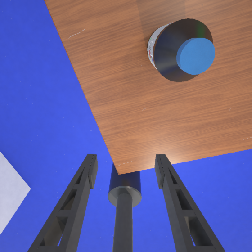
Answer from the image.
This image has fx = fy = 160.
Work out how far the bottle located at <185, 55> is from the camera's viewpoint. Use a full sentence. The camera sees the bottle located at <185, 55> at a depth of 141 mm.
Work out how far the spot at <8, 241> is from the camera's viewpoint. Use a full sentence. The camera sees the spot at <8, 241> at a depth of 1956 mm.
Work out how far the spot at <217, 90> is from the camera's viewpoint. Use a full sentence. The camera sees the spot at <217, 90> at a depth of 301 mm.
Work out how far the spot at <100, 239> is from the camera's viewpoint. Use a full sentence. The camera sees the spot at <100, 239> at a depth of 1876 mm.
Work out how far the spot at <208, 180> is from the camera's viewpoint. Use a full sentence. The camera sees the spot at <208, 180> at a depth of 1373 mm.
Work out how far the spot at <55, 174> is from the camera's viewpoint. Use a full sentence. The camera sees the spot at <55, 174> at a depth of 1393 mm.
